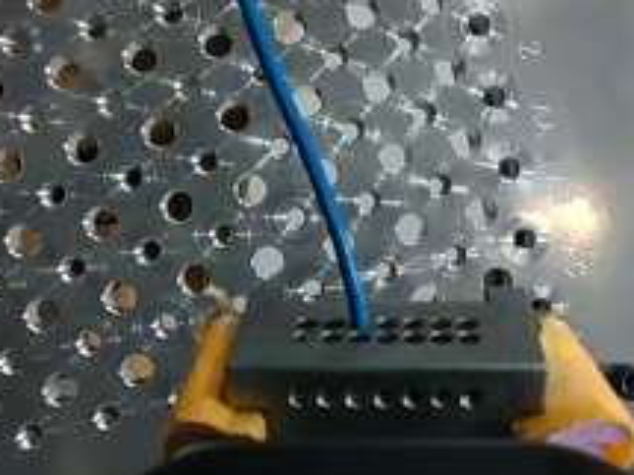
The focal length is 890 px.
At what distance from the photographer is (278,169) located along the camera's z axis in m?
0.24

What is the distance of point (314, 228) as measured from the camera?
0.24 metres

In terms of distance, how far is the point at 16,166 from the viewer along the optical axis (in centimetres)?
23.8

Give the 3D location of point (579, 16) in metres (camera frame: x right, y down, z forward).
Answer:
(0.072, -0.061, 0.240)

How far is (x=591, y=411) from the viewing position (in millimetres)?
111

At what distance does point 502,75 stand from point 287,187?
0.218 ft

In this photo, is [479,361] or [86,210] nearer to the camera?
[479,361]

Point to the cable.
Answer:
(281, 104)

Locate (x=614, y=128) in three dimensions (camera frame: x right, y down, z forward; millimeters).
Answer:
(83, -30, 242)

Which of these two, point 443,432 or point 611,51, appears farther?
point 611,51

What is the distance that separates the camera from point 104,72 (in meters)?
0.24

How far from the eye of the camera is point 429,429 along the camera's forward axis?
0.376 feet

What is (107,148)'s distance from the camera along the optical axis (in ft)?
0.78

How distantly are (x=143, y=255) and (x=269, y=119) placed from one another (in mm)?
49

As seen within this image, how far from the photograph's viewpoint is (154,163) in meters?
0.24

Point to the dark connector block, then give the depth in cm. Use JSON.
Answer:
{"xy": [390, 352], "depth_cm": 11.4}

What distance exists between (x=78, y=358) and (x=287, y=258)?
0.199 feet

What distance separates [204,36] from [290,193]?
47 mm
